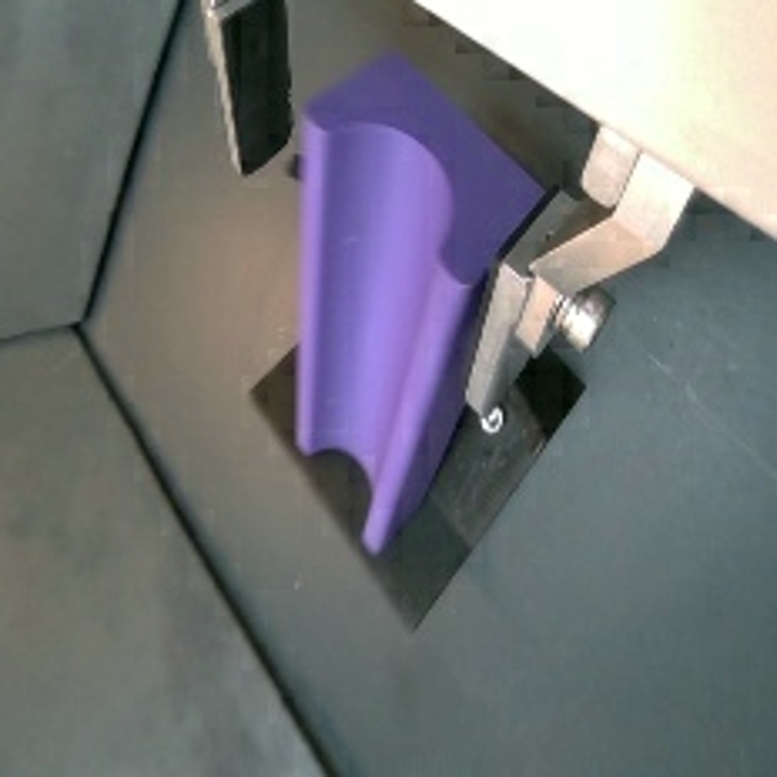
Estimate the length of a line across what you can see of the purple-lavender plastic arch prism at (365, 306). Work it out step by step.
True size ≈ 14.9 cm
Opposite edges: (312, 451), (444, 96)
Size in the image = √((444 - 312)² + (451 - 96)²) = 379 px
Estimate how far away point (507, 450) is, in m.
0.233
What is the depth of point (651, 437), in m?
0.207
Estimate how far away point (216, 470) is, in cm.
34.9
